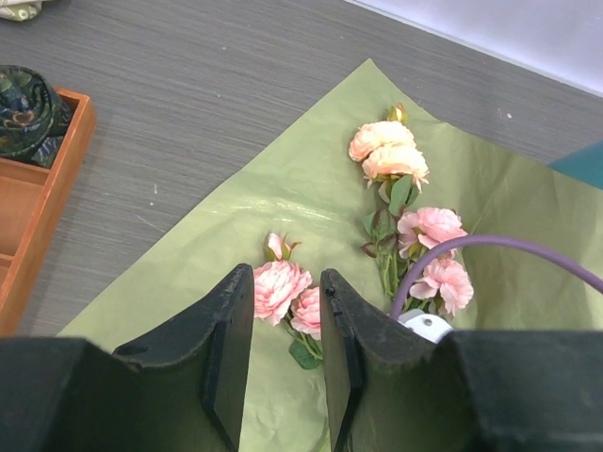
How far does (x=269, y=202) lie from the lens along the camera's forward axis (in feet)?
1.545

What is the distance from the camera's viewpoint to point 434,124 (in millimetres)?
565

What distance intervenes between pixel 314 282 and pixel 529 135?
43.1 centimetres

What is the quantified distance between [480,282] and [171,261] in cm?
36.5

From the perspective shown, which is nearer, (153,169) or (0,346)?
(0,346)

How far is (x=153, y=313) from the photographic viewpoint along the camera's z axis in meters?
0.399

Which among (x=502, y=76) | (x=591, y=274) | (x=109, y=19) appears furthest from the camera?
(x=502, y=76)

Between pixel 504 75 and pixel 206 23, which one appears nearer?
pixel 206 23

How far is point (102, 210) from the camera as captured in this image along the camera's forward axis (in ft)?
1.360

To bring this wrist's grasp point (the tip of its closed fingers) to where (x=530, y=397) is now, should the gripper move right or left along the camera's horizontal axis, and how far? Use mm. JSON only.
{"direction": "right", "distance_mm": 24}

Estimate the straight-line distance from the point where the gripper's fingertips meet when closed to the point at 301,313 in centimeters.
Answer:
26.7

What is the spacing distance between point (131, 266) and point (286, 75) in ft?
1.019

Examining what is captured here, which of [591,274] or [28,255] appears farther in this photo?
[591,274]

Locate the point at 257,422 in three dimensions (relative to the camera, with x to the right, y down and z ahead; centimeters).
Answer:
(-4.3, 19.3, 39.6)

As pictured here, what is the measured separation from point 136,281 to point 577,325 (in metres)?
0.435

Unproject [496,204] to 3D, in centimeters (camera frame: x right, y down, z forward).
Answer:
(22.8, -2.5, 48.3)

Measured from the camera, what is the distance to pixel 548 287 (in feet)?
1.364

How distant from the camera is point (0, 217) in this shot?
0.380m

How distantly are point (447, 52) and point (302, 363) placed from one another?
1.695 feet

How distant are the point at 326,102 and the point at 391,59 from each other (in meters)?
0.139

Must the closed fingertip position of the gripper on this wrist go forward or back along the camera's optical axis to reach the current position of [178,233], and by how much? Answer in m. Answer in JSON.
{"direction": "forward", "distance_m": 0.279}

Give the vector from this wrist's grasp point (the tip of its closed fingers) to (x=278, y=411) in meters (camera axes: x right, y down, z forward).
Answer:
(-0.017, 0.167, 0.255)

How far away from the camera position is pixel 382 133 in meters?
0.490

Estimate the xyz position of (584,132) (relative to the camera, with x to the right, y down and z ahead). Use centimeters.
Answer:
(46.3, -15.3, 67.4)

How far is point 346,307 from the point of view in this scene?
0.336 feet

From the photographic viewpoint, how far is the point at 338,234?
48.4 cm

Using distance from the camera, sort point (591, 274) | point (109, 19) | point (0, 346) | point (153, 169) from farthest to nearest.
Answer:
point (109, 19), point (153, 169), point (591, 274), point (0, 346)
